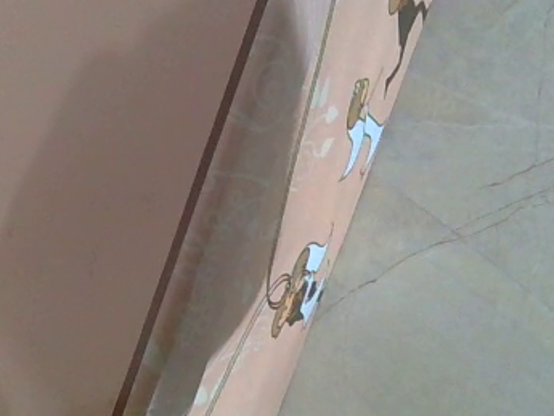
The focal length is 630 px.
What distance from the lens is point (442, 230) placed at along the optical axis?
156mm

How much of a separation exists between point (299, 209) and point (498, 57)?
0.069m

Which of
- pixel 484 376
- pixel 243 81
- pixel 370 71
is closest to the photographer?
pixel 243 81

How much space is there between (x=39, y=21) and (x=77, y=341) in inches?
1.91

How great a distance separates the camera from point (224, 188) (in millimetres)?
84

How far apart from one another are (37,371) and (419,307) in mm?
96

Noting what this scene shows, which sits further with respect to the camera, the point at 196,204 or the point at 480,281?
the point at 480,281

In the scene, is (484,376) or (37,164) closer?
(37,164)

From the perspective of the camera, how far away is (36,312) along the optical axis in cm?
9.1

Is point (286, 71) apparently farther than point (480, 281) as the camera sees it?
No

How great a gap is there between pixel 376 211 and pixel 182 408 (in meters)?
0.081

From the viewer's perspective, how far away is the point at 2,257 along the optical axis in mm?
94

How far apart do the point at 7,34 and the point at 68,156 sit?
0.024m

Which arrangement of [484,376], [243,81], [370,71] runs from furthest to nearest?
[484,376] → [370,71] → [243,81]

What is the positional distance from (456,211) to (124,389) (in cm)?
9.7

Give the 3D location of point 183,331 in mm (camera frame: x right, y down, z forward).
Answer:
(-13, 17, 88)

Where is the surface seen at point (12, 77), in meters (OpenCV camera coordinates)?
(-0.041, -0.020, 0.095)

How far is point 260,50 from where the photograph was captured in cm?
8.3

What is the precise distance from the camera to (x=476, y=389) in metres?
0.151

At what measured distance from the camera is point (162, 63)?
85mm

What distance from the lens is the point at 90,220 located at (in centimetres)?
8.8

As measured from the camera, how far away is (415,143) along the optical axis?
0.522 feet

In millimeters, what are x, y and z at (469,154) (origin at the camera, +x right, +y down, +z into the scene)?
(45, -12, 155)
